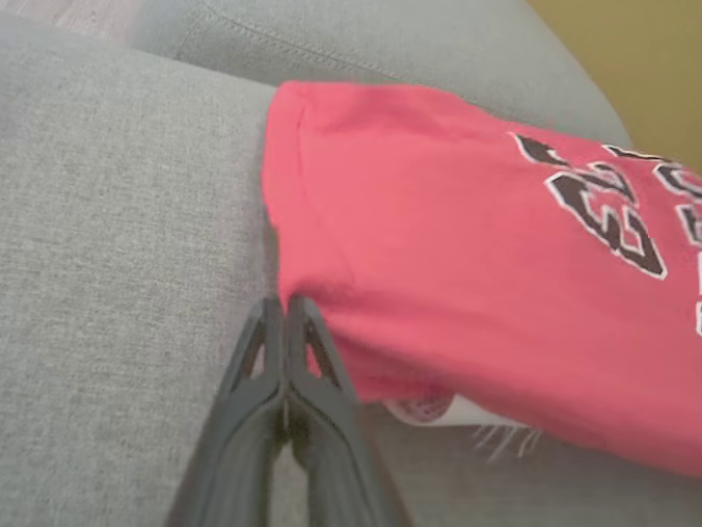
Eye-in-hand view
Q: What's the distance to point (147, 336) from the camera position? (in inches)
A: It's roughly 5.6 in from the lens.
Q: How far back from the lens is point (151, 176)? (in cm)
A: Close to 19.0 cm.
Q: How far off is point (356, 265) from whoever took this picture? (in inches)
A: Maybe 6.2 in.
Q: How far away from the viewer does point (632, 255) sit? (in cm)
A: Roughly 22.7 cm.
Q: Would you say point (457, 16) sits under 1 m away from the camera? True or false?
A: true
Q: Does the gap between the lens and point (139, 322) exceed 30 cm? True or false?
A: false
